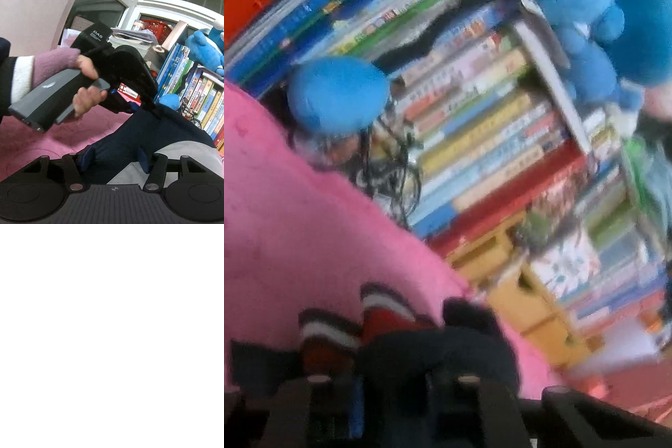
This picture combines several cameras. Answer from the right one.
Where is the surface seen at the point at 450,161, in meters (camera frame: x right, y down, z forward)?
(0.003, -0.071, 0.471)

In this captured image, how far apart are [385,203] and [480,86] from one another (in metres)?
0.154

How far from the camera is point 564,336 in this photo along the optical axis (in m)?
0.727

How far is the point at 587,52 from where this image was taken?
0.420m

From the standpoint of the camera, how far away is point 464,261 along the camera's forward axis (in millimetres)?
521

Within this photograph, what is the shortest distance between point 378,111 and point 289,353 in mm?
204

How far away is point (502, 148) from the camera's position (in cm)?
47.4

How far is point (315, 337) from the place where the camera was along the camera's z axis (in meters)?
0.182

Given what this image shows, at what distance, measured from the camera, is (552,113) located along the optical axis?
18.00 inches

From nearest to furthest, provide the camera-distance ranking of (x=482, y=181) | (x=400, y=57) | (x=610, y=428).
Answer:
1. (x=610, y=428)
2. (x=400, y=57)
3. (x=482, y=181)

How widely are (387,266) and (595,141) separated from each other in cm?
35.1

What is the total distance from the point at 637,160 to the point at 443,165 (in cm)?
38.1

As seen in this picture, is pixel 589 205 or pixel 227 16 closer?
pixel 227 16

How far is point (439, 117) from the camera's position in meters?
0.420

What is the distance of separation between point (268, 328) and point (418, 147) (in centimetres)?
28.5

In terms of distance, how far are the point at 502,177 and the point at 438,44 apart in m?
0.193

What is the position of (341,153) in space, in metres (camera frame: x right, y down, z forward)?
(-0.090, -0.062, 0.345)

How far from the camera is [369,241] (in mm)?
353

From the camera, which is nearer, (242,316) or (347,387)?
(347,387)

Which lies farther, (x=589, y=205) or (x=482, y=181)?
(x=589, y=205)

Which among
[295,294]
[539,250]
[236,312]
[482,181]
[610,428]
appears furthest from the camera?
[539,250]

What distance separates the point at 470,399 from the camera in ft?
0.304

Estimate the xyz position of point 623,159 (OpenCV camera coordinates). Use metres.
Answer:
(0.268, -0.101, 0.589)
